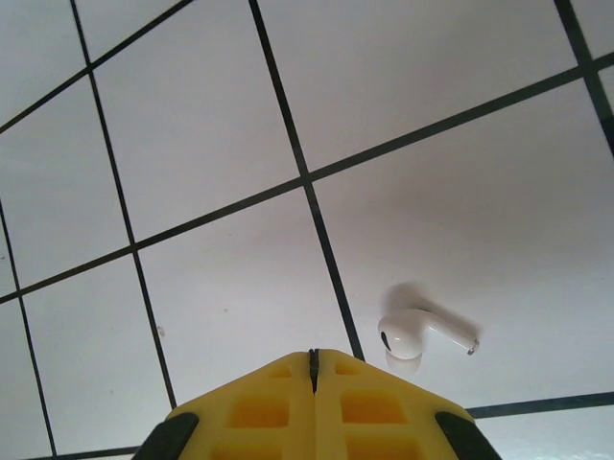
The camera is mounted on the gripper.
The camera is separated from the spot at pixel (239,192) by 166 millimeters.
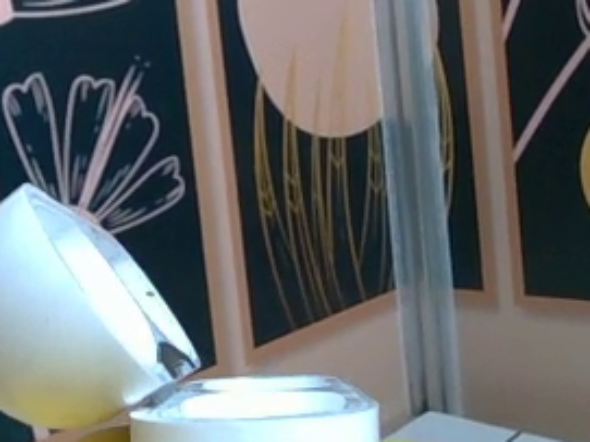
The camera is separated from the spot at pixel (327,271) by 801 millimeters.
